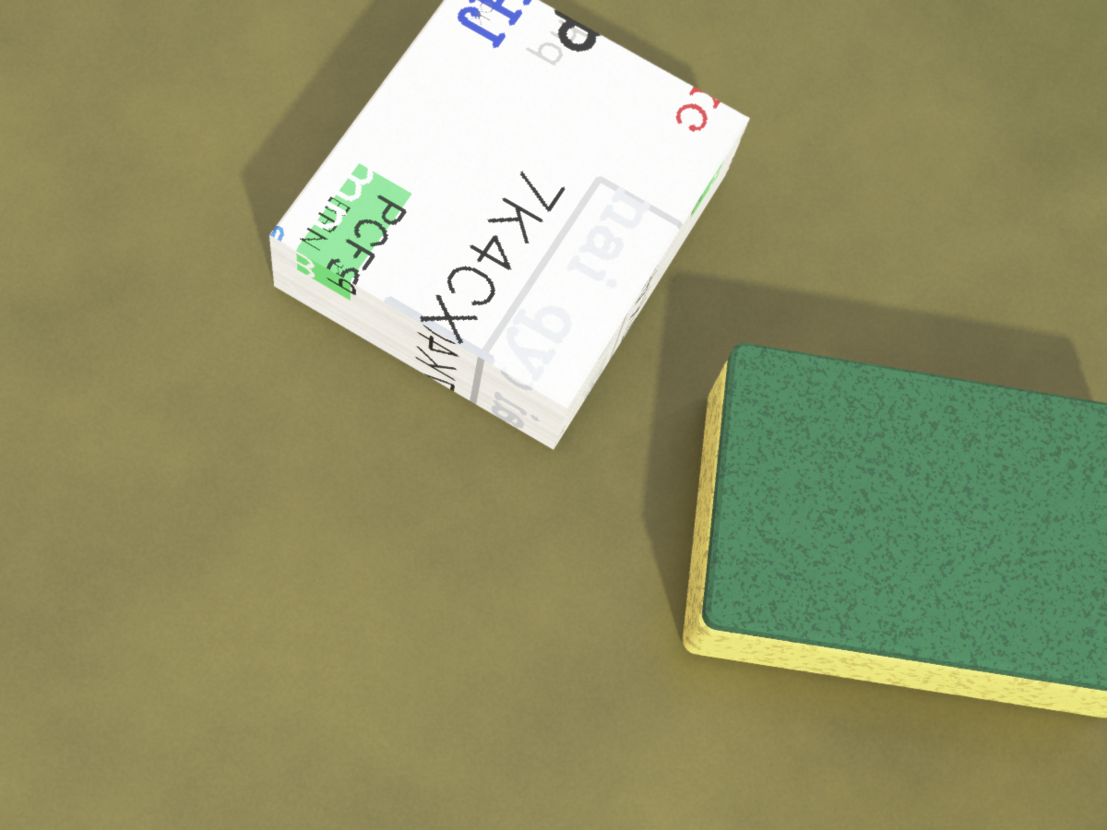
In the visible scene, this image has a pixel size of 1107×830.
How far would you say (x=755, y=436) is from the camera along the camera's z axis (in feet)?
1.182

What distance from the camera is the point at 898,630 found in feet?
1.144

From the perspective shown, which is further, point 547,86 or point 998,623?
point 547,86

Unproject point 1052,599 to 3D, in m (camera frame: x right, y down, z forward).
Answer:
(0.103, 0.038, 0.355)

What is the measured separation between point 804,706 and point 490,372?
0.099 m

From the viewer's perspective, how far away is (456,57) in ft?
1.268

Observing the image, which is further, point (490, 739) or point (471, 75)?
point (471, 75)

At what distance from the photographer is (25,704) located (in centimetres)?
35.2

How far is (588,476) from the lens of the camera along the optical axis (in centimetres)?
38.4

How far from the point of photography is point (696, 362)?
396mm

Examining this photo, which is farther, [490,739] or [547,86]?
[547,86]

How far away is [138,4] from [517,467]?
0.147 meters

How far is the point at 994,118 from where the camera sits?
42.9 cm

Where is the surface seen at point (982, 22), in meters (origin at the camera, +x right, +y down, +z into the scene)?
(0.110, -0.100, 0.440)

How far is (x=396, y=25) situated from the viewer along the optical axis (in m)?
0.420

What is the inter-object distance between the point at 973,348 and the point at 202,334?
0.179 m

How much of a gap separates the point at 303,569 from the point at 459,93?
111mm
